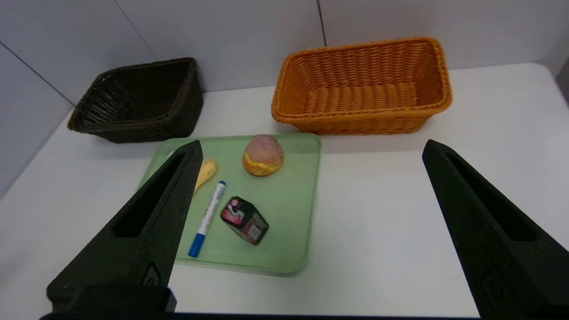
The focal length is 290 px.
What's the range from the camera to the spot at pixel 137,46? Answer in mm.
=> 661 mm
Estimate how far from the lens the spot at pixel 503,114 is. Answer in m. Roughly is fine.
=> 0.47 m
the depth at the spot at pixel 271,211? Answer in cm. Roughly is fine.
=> 49 cm
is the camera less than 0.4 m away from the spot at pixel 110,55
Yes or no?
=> No
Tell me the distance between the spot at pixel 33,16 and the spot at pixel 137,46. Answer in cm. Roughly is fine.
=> 23 cm
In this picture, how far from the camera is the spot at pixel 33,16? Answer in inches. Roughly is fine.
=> 25 in
